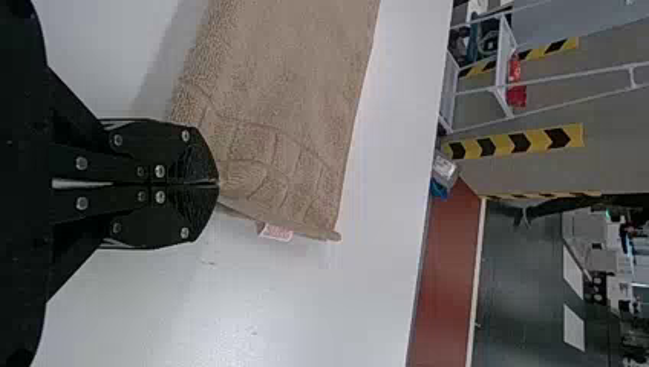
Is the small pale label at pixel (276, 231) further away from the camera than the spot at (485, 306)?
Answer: No
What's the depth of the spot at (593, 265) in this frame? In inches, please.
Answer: The depth is 265 inches.
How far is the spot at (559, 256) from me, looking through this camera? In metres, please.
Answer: That's 5.40 metres.
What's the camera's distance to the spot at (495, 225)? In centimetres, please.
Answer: About 309 centimetres.
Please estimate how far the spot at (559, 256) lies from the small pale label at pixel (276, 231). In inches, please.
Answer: About 256 inches, straight-line.
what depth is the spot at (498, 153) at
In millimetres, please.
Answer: Estimated at 2064 millimetres.
